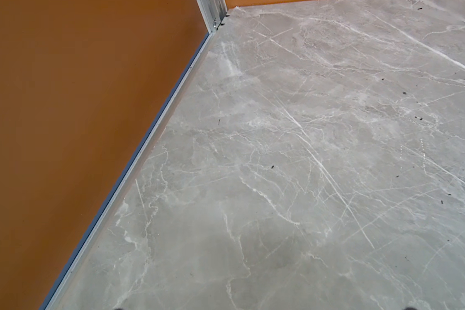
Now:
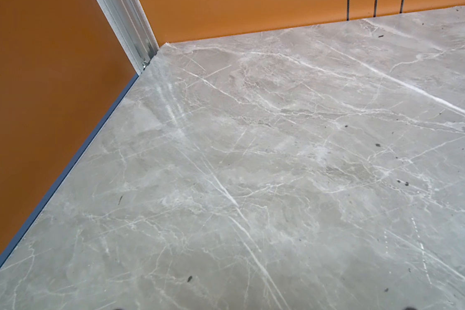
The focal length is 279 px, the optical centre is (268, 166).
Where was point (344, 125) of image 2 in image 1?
[381, 78]
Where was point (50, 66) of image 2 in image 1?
[159, 23]
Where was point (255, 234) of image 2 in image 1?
[314, 144]
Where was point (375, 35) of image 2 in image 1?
[415, 7]
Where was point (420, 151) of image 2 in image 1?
[435, 99]
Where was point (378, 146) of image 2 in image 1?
[404, 93]
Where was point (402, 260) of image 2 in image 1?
[410, 162]
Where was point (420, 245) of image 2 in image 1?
[423, 154]
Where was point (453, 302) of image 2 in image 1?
[437, 183]
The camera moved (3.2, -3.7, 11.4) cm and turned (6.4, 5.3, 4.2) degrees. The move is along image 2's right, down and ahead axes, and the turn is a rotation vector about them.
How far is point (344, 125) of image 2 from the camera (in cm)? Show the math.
Same point in image 1: (381, 78)
Lens distortion: small, but non-square pixels can throw off triangulation
Depth by eye ≈ 26.3 cm
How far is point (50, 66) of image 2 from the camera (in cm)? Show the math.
Same point in image 1: (159, 23)
Lens distortion: small, but non-square pixels can throw off triangulation
Depth by eye ≈ 33.7 cm
